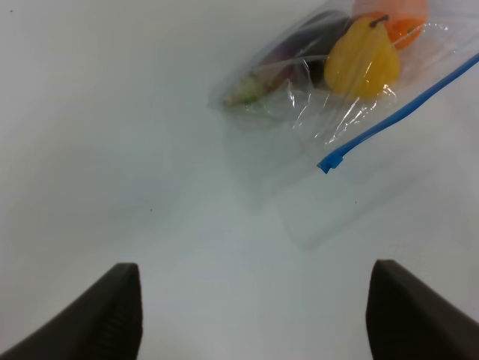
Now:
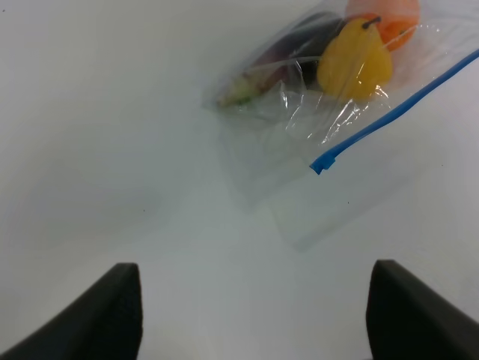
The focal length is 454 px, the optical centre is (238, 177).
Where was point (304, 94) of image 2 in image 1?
[311, 93]
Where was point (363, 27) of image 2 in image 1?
[370, 25]
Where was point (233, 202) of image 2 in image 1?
[241, 201]
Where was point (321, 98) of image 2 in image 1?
[328, 97]
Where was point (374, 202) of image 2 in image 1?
[382, 201]
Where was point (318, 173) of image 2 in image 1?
[325, 172]
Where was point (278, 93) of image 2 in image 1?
[285, 92]
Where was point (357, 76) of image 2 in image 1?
[364, 74]
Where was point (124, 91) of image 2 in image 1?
[131, 91]
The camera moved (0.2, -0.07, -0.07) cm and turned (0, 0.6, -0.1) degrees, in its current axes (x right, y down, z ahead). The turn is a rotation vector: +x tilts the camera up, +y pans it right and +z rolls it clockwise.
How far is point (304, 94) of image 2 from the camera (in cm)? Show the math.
Same point in image 1: (311, 93)
Lens distortion: small
Without the rotation = (311, 93) rotated by (0, -0.6, 0.1) degrees = (306, 93)
Disparity in x = 306 - 304 = 2 px, too small to triangulate
Depth ~ 46.1 cm
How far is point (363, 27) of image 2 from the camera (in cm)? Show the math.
Same point in image 1: (370, 25)
Lens distortion: small
Without the rotation = (370, 25) rotated by (0, -0.6, 0.1) degrees = (365, 26)
Disparity in x = 365 - 363 = 2 px, too small to triangulate
Depth ~ 42.3 cm
